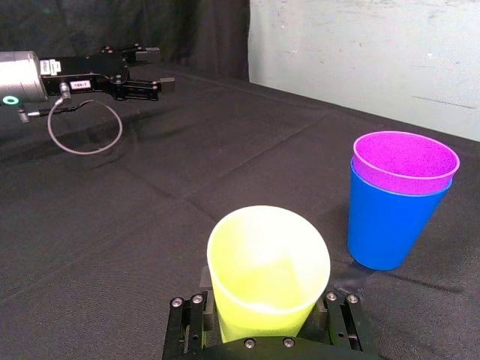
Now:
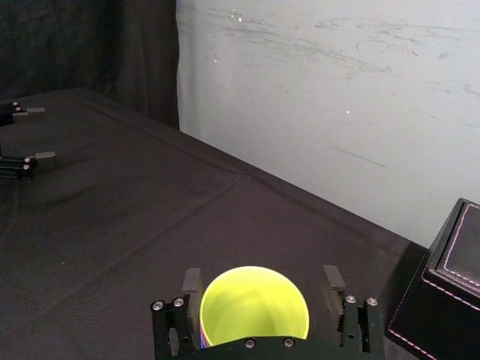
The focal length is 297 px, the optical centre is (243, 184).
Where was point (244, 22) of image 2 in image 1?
out of view
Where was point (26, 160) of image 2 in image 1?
[154, 82]
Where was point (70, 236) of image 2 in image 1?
[186, 155]
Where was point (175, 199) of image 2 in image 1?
[271, 129]
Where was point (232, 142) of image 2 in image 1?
hidden
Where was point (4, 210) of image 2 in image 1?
[127, 140]
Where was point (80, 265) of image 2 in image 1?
[201, 172]
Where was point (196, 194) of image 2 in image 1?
[288, 125]
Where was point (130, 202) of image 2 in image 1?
[230, 133]
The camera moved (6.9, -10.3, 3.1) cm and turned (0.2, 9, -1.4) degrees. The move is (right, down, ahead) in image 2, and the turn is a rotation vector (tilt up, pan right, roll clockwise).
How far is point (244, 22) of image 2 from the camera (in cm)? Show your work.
In image 1: out of view, so can't triangulate
Depth by eye ≈ 70.0 cm
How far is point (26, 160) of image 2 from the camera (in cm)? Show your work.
In image 1: (154, 82)
Lens distortion: small
Without the rotation = (154, 82) rotated by (-0.2, -9, 1.4) degrees = (103, 74)
Shift in y = 74 - 160 = -86 px
Pixels from centre = 74 - 184 = -110 px
Depth = (focal length · move down - pixels from centre · move ahead) / shift = (297 · (-10.3) - (-110) · 3.1) / (-86) = (-3059.1 - (-341)) / (-86) = -2718.1 / (-86) = 31.6 cm
